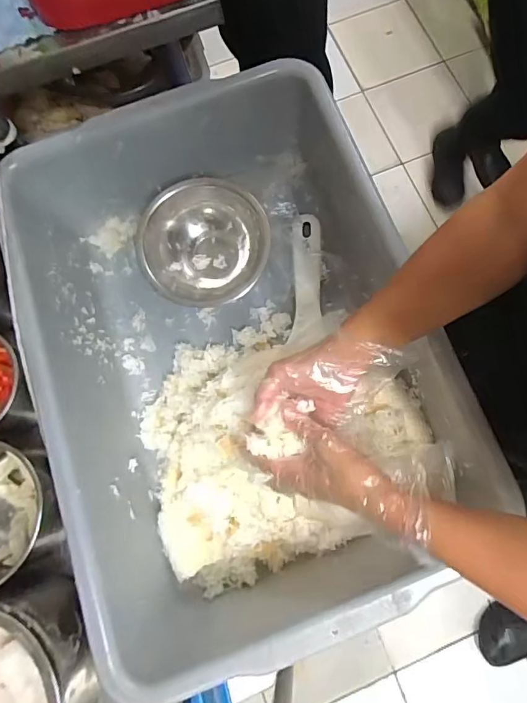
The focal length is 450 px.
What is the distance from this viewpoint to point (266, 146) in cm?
65.0

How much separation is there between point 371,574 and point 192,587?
244mm

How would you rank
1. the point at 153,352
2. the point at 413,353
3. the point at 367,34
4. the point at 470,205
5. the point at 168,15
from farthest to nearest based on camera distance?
the point at 367,34, the point at 153,352, the point at 168,15, the point at 413,353, the point at 470,205

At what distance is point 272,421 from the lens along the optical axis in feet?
1.50

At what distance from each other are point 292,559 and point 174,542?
0.471ft

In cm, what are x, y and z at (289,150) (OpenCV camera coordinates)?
(4.4, -31.7, 66.7)

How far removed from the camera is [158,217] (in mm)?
616

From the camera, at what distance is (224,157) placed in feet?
2.12

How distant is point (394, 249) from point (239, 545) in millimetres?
390

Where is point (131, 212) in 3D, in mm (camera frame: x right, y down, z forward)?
(-193, -219, 692)

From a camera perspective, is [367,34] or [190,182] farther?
[367,34]

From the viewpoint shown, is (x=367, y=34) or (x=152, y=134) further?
(x=367, y=34)

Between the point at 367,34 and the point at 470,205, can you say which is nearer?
the point at 470,205

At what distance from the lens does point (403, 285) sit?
38.2 cm

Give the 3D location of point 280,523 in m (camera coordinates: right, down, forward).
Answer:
(0.027, 0.200, 0.576)

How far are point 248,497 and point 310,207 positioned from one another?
1.392ft

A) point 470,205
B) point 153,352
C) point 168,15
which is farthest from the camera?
point 153,352

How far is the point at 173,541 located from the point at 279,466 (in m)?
0.21

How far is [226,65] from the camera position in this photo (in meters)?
1.49

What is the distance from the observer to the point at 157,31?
0.53 meters

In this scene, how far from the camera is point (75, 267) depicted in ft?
2.11

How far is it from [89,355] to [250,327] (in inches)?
8.10

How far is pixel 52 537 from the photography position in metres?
0.53
